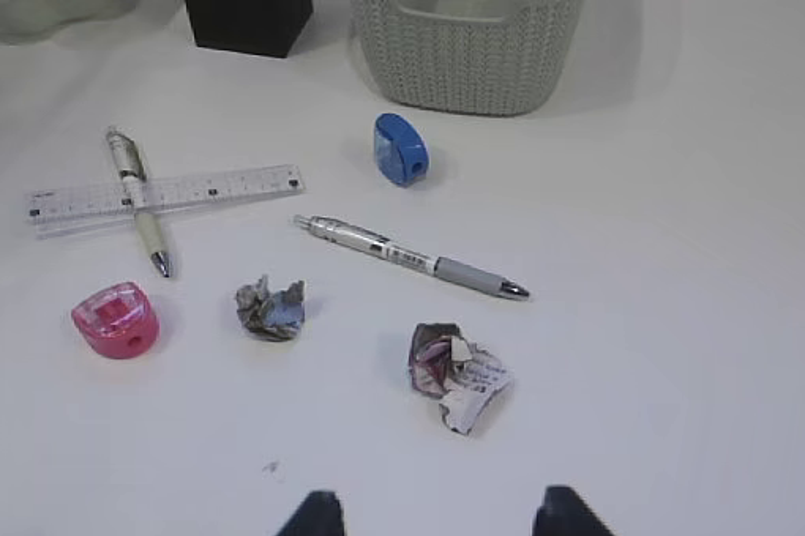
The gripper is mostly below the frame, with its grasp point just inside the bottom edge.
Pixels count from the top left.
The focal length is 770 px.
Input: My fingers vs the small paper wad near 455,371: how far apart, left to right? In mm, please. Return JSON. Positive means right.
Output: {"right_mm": 15}
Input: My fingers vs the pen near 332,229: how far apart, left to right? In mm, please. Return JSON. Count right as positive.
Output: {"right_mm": -54}
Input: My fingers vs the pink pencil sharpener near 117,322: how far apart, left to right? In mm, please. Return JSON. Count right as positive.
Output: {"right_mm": -159}
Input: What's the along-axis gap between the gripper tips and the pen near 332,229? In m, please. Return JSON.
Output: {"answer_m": 0.349}
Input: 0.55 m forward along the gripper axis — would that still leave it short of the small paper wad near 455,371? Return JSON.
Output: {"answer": false}
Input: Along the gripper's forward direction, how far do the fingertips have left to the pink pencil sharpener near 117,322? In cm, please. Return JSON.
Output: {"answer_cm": 27.7}
